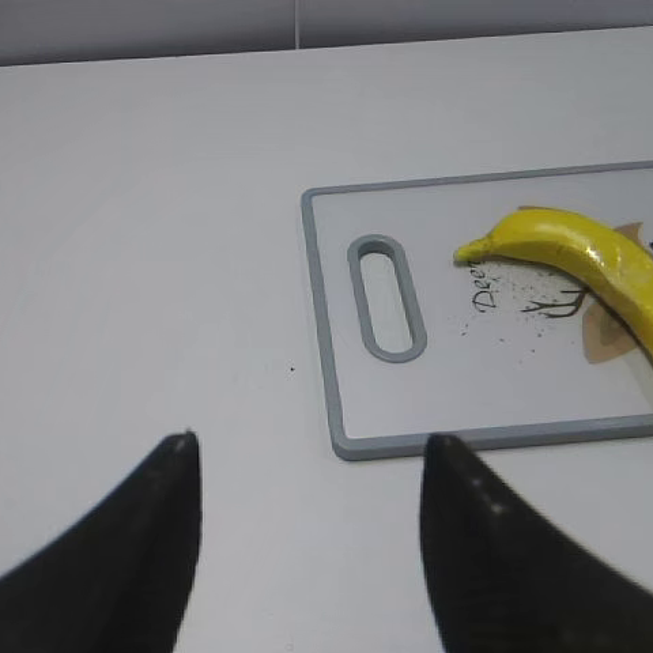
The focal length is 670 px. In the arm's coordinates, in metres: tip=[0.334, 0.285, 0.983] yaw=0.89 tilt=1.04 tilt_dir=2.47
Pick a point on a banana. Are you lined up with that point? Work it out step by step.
Banana: pixel (621, 280)
Going straight down, the gripper lands: below the image
Gap right in the image ≈ 0.188 m
Gap up in the image ≈ 0.219 m
Image right, in the arm's axes = (cos(yaw), sin(yaw)) = (cos(0.89), sin(0.89)) = (0.629, 0.777)
Image up, in the arm's axes = (-sin(yaw), cos(yaw)) = (-0.777, 0.629)
Move = gap right · image right + gap up · image up = 0.188 · (0.629, 0.777) + 0.219 · (-0.777, 0.629) = (-0.052, 0.284) m
Goal = tip + move = (0.334, 0.285) + (-0.052, 0.284) = (0.282, 0.569) m
Length of the move = √((-0.052)² + 0.284²) = 0.289 m
Lined up (within 0.02 m)? 0.289 ≥ 0.02, so no
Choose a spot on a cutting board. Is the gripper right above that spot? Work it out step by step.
Cutting board: pixel (331, 313)
Going straight down, the gripper lands: below the image
Gap right in the image ≈ 0.013 m
Gap up in the image ≈ 0.222 m
Image right, in the arm's axes = (cos(yaw), sin(yaw)) = (cos(0.89), sin(0.89)) = (0.629, 0.777)
Image up, in the arm's axes = (-sin(yaw), cos(yaw)) = (-0.777, 0.629)
Move = gap right · image right + gap up · image up = 0.013 · (0.629, 0.777) + 0.222 · (-0.777, 0.629) = (-0.164, 0.150) m
Goal = tip + move = (0.334, 0.285) + (-0.164, 0.150) = (0.170, 0.435) m
Length of the move = √((-0.164)² + 0.150²) = 0.222 m
Lined up (within 0.02 m)? 0.222 ≥ 0.02, so no
